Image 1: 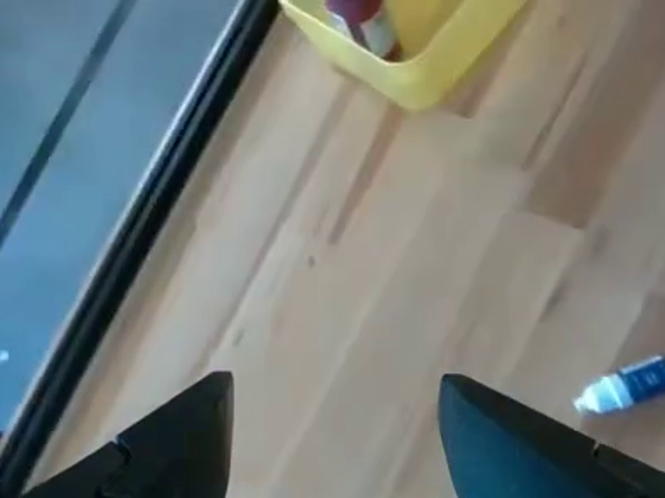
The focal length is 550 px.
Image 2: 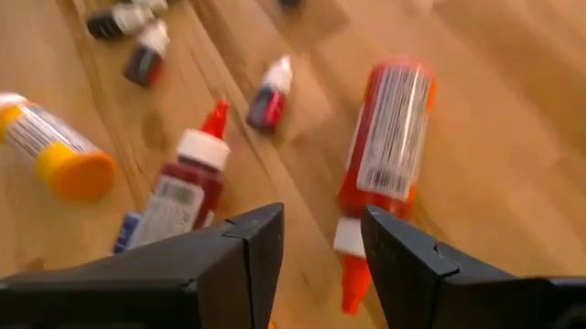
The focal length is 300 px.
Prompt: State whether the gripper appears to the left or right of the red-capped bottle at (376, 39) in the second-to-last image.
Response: left

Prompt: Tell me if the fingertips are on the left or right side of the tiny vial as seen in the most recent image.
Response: right

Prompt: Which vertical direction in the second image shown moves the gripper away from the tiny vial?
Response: down

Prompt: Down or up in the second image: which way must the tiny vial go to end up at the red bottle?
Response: down

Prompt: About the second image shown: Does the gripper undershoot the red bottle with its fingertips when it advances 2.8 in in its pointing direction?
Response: no

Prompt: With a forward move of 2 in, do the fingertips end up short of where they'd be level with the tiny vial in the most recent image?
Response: yes

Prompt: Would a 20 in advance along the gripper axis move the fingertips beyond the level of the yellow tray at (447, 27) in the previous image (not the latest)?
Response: yes

